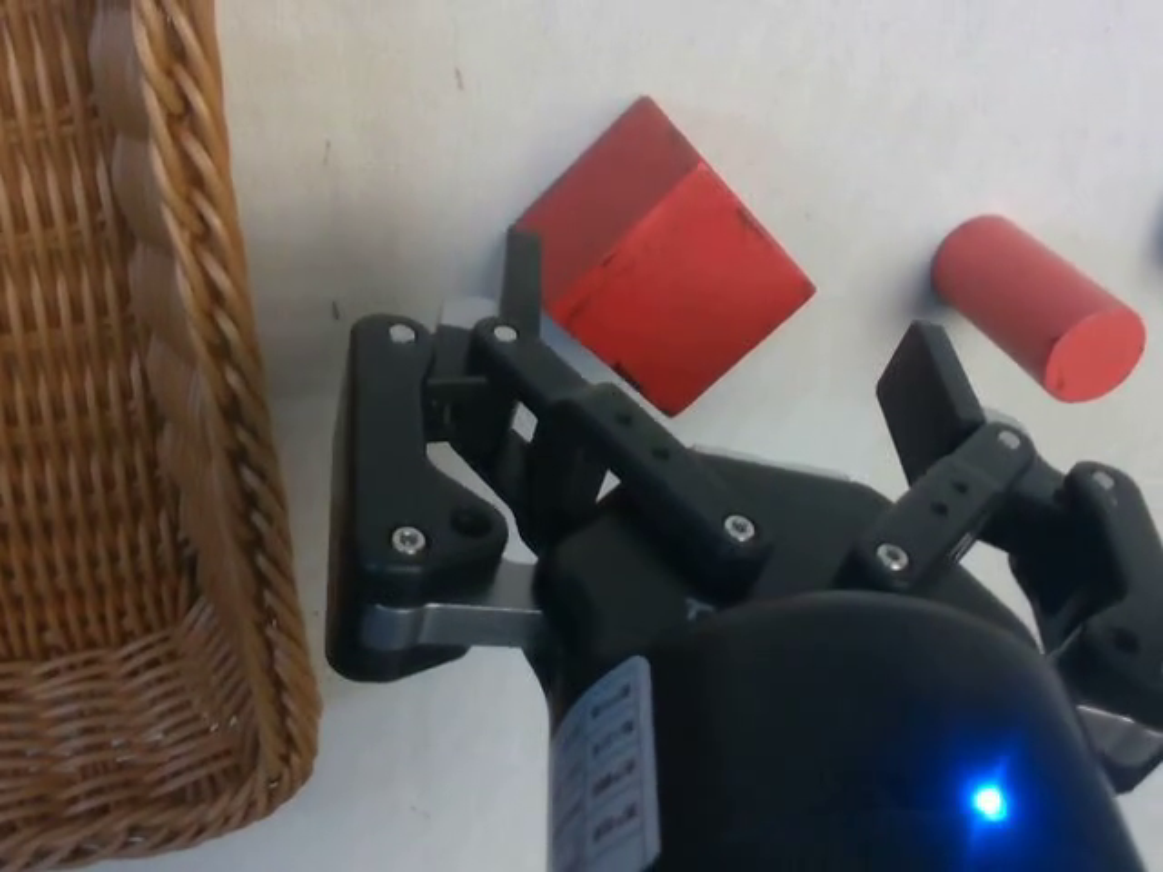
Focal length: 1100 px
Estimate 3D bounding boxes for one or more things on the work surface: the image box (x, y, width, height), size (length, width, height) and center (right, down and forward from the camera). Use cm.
red cube: [518, 98, 296, 316]; [4.8, 4.8, 5.0]; [1.8, -4.7, 28.1] cm
red cylinder: [932, 216, 213, 185]; [2.7, 2.7, 6.1]; [12.4, -3.9, 31.0] cm

